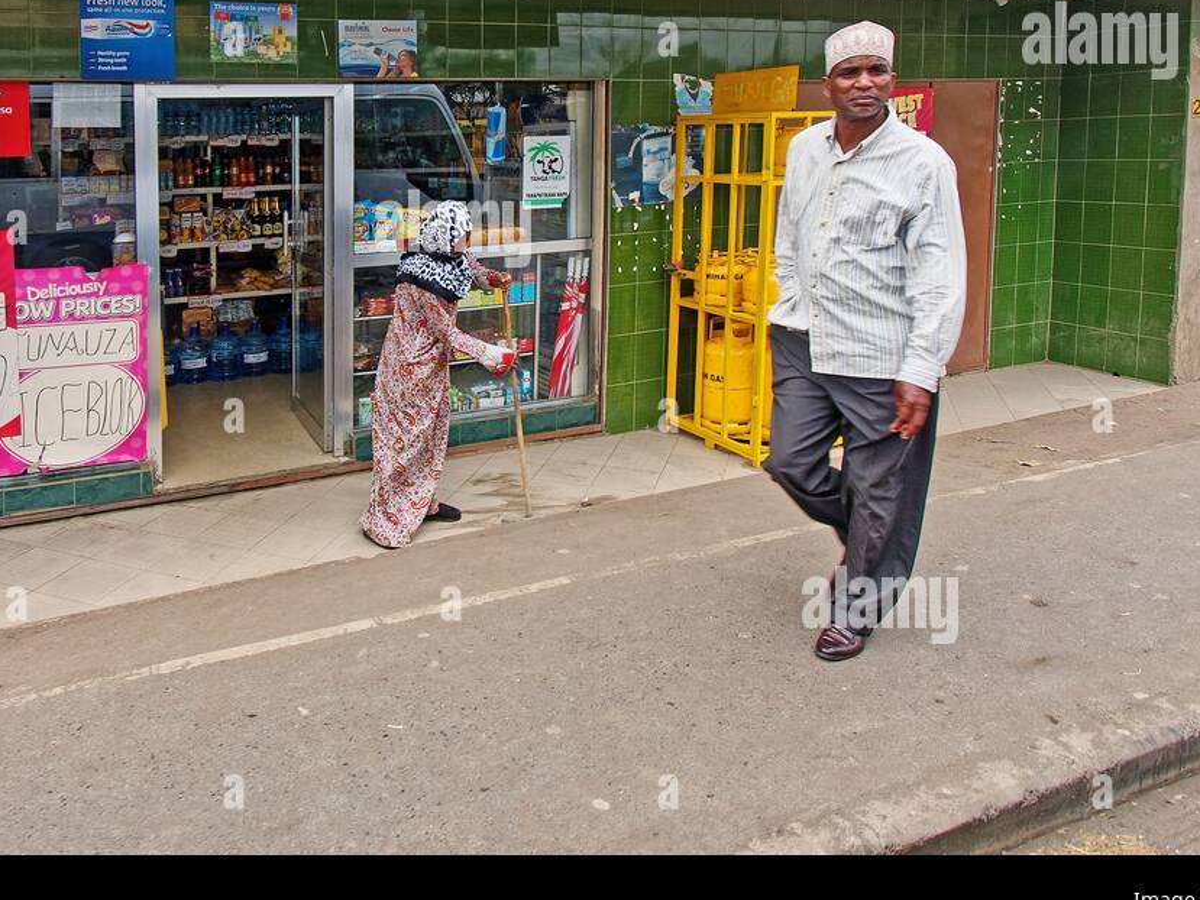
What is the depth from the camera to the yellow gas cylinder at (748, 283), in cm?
633.6
